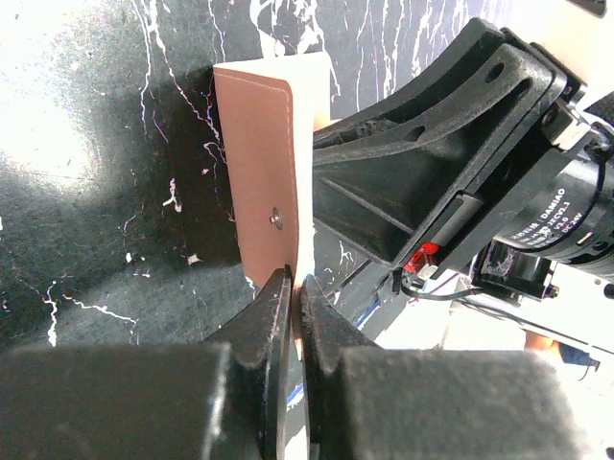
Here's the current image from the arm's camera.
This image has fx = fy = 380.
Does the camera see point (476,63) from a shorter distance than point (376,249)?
yes
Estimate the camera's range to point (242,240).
19.0 cm
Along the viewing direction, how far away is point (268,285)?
12.5 cm
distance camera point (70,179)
12.7 cm
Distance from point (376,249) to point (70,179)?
13.0 cm
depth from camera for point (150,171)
15.0 cm
